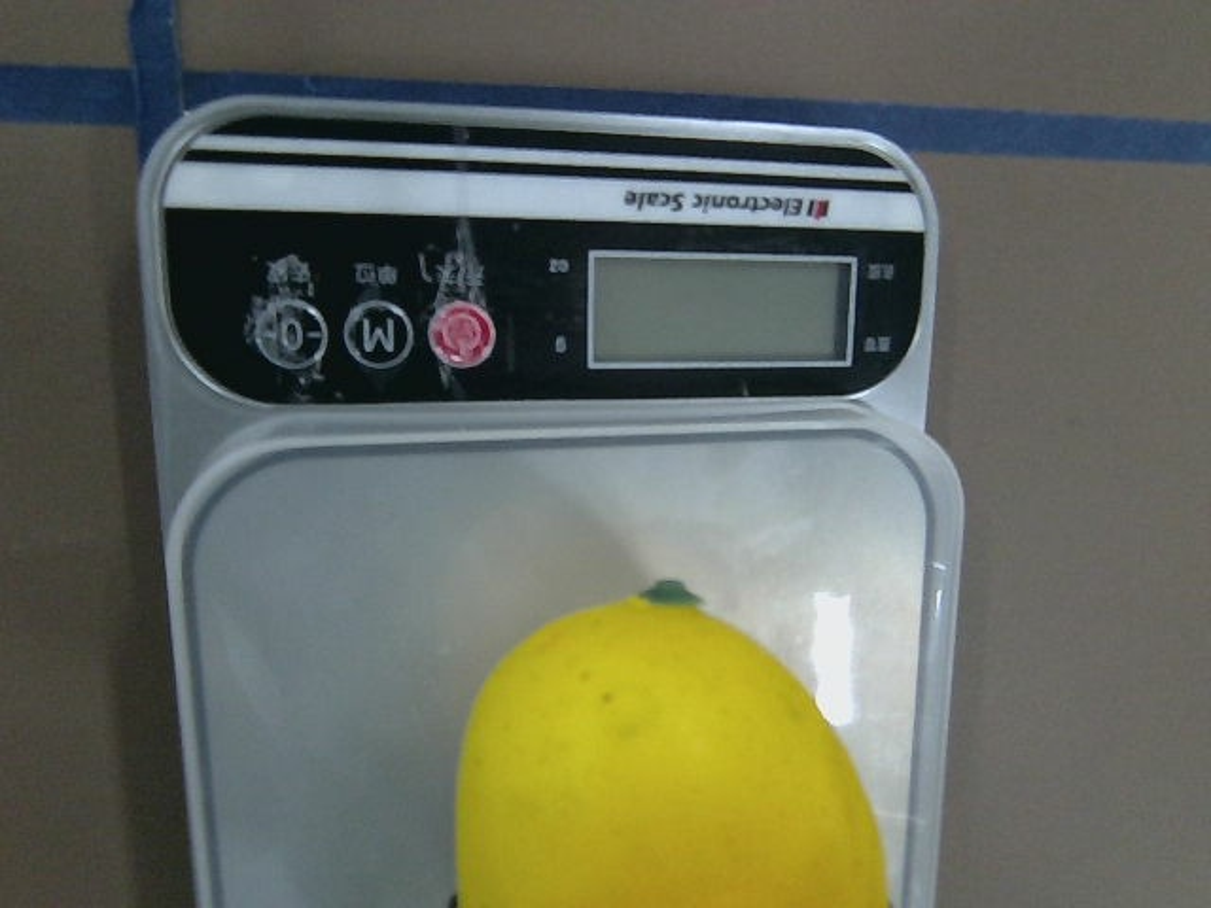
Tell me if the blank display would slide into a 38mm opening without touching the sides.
Yes.
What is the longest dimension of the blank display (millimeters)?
56
